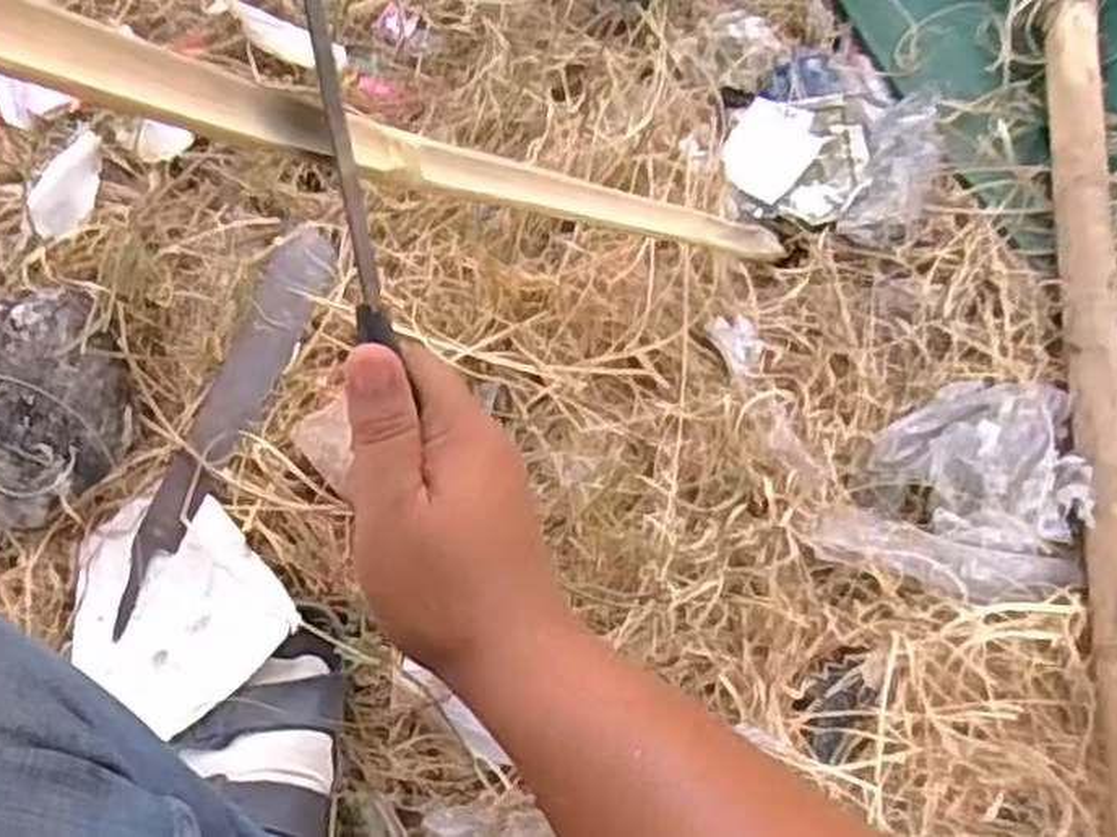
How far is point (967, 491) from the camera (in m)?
0.640
